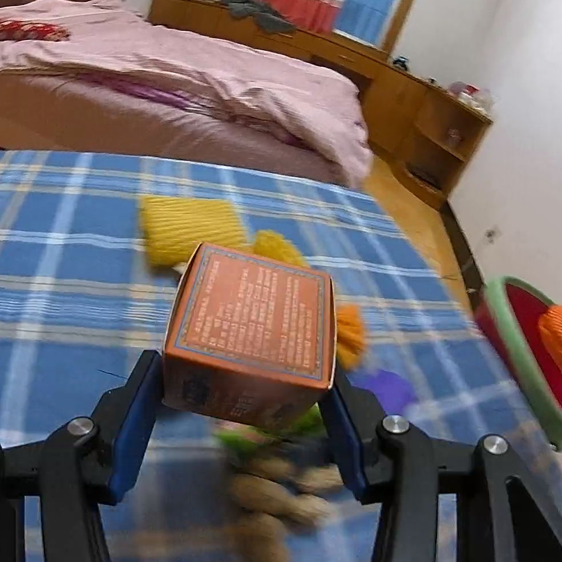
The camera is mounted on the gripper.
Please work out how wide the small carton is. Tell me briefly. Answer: Around 2 in, I'd say.
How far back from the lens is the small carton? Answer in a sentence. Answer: The camera is 4 in from the small carton.
